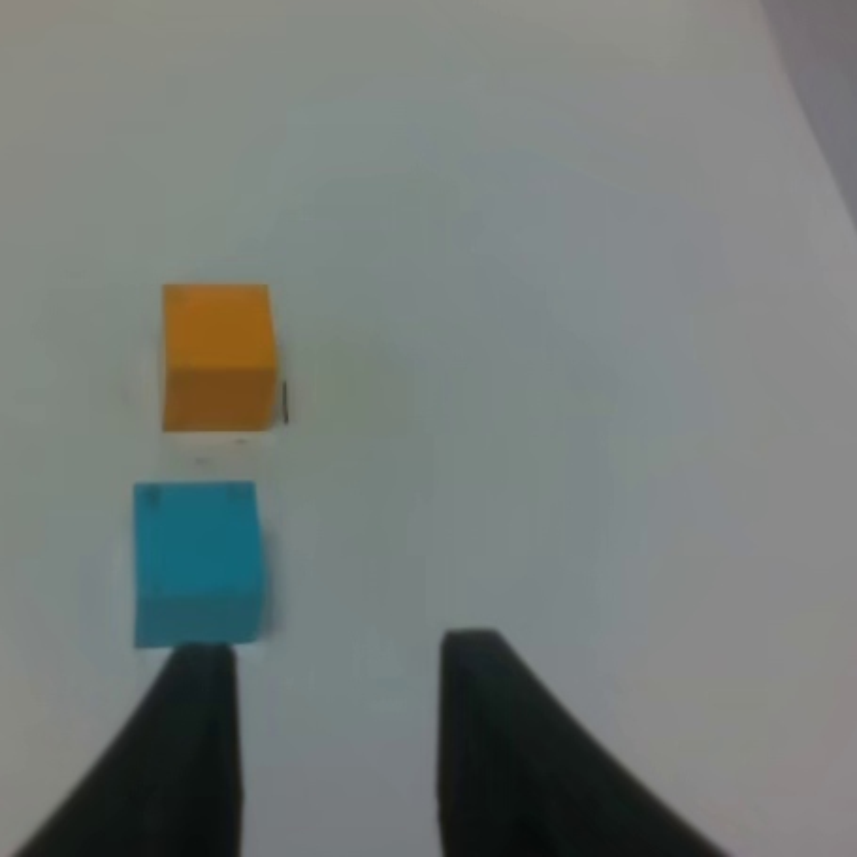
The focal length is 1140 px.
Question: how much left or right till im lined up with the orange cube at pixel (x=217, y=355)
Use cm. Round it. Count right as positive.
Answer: -2

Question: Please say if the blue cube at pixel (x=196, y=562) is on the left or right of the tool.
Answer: left

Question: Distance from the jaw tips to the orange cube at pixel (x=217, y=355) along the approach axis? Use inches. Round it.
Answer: 11

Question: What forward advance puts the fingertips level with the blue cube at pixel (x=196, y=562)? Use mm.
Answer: 217

